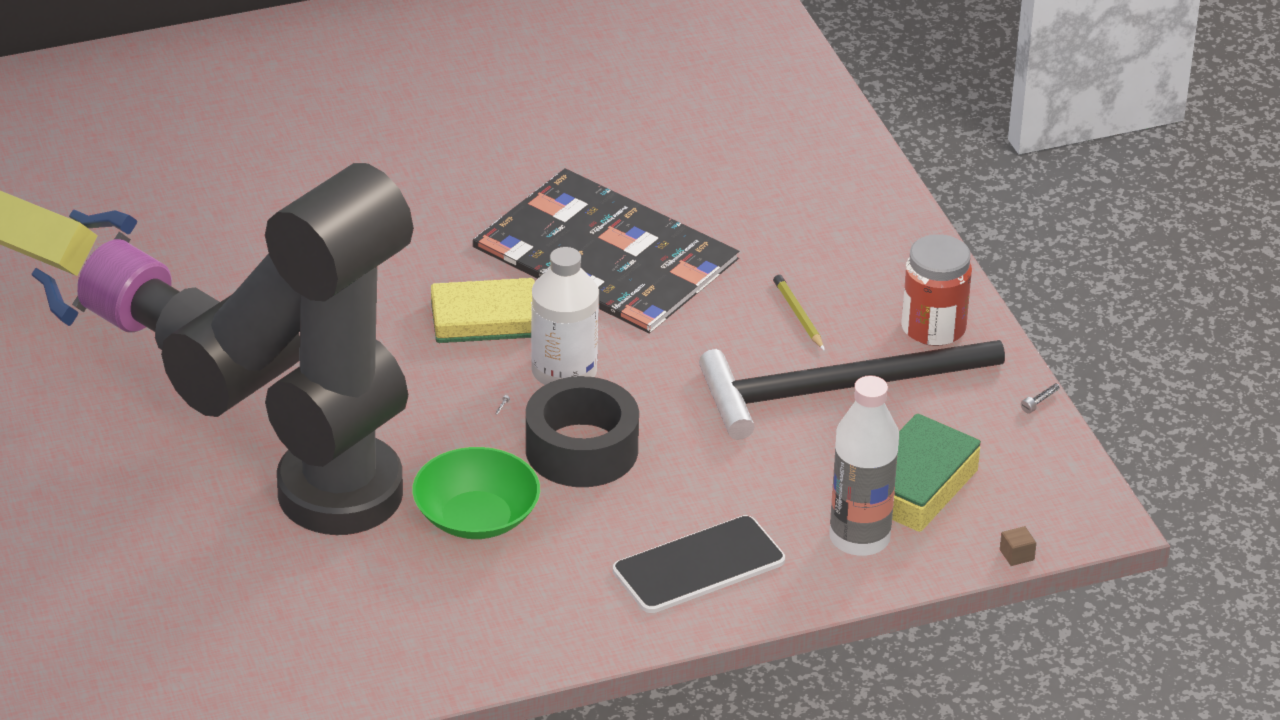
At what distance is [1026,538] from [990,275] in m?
1.675

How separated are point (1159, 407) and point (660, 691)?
0.854 meters

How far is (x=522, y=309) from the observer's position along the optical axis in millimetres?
4026

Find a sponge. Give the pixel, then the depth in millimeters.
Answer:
(930,469), 3829 millimeters

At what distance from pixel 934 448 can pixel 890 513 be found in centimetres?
10.8

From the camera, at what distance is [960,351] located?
398.8cm

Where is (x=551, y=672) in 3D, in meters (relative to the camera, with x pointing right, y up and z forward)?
(-0.082, -0.288, 3.658)

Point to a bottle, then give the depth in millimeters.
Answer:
[864,472], 3722 millimeters

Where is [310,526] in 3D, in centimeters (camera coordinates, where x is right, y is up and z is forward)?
(-31.5, -15.9, 379.1)

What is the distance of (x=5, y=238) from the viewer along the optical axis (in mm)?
3967

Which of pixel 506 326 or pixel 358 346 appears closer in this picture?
pixel 358 346

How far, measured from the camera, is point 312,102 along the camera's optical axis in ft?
14.215

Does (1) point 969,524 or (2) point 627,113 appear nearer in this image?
(1) point 969,524

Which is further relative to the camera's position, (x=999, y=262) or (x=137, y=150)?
(x=999, y=262)

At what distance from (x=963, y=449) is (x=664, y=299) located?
0.389 metres

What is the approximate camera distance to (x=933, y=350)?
3.991 meters

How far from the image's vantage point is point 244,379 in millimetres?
3802

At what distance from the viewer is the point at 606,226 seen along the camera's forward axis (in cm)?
415.7

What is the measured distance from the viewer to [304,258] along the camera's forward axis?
359.1 centimetres
